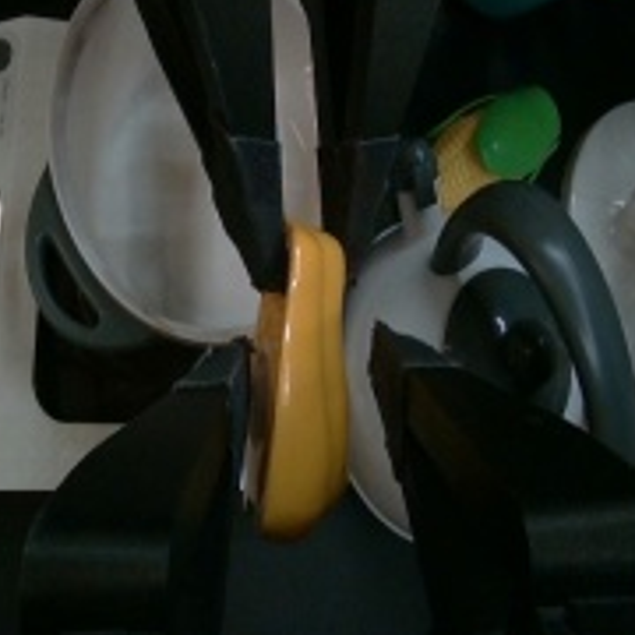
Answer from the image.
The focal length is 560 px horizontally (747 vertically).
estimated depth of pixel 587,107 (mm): 329
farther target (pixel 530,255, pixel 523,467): pixel 530,255
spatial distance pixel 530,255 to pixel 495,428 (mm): 107
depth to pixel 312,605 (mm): 262
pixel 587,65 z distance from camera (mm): 335
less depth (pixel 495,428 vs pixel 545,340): pixel 495,428
